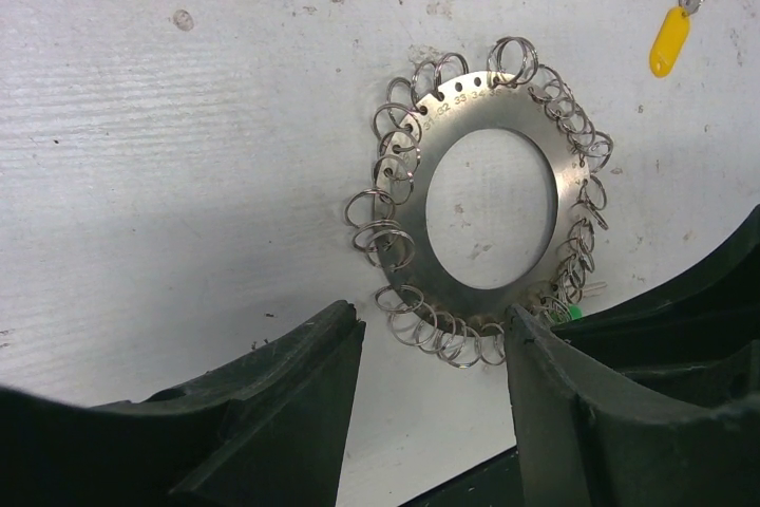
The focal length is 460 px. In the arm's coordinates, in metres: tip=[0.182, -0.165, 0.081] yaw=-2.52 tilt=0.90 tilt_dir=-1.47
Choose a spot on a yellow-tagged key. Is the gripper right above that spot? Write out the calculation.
Yellow-tagged key: at (676, 25)
Spot straight below the gripper: (350, 277)
Error right in the picture ≈ 0.225 m
Error up in the picture ≈ 0.150 m
Picture right, in the arm's axes = (cos(yaw), sin(yaw)) = (cos(-2.52), sin(-2.52)) = (-0.813, -0.582)
Picture up, in the arm's axes = (-sin(yaw), cos(yaw)) = (0.582, -0.813)
Move = error right · picture right + error up · picture up = 0.225 · (-0.813, -0.582) + 0.150 · (0.582, -0.813) = (-0.096, -0.253) m
Goal = tip + move = (0.182, -0.165) + (-0.096, -0.253) = (0.086, -0.418) m
Length of the move = √((-0.096)² + (-0.253)²) = 0.271 m
Lined up (within 0.02 m)? 0.271 ≥ 0.02, so no
